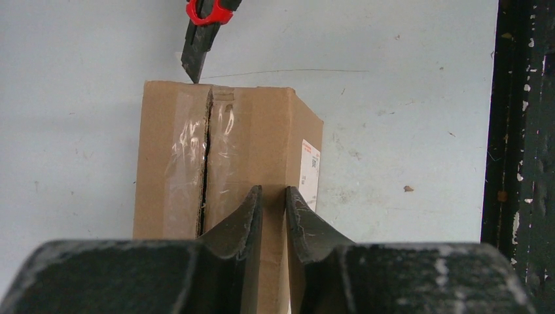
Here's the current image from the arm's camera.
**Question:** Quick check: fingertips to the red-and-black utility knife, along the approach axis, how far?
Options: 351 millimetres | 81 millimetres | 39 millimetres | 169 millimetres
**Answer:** 81 millimetres

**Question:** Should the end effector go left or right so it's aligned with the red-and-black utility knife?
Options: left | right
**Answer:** left

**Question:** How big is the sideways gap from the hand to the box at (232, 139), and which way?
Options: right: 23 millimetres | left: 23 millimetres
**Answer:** left: 23 millimetres

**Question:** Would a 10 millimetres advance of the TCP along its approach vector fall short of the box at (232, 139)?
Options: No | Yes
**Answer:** Yes

